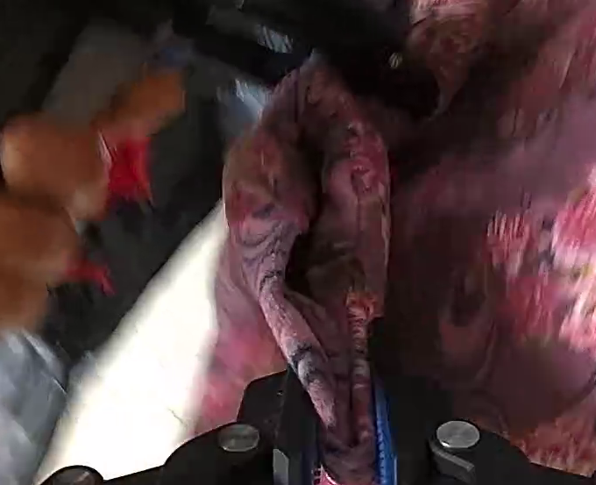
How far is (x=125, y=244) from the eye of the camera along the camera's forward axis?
50.3 cm

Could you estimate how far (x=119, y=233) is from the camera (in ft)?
1.672

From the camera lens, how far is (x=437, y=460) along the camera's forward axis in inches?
3.03

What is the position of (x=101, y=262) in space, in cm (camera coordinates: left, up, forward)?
(19.8, -2.3, 52.1)

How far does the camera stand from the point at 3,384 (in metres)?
0.553

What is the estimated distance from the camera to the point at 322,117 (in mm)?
142

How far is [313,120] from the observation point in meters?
0.143

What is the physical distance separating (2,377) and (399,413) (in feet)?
2.010

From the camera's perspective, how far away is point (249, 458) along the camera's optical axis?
7.8 centimetres

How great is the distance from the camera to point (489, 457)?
74mm

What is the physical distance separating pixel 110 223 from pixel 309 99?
0.421 m

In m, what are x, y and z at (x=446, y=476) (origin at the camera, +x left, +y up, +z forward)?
(-0.022, -0.036, 0.076)

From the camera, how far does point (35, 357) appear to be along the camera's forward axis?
0.561 m

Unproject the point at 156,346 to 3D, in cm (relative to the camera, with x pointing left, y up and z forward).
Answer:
(10.7, -8.0, 39.5)

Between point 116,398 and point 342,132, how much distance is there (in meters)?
0.331

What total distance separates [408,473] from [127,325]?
43.7 centimetres
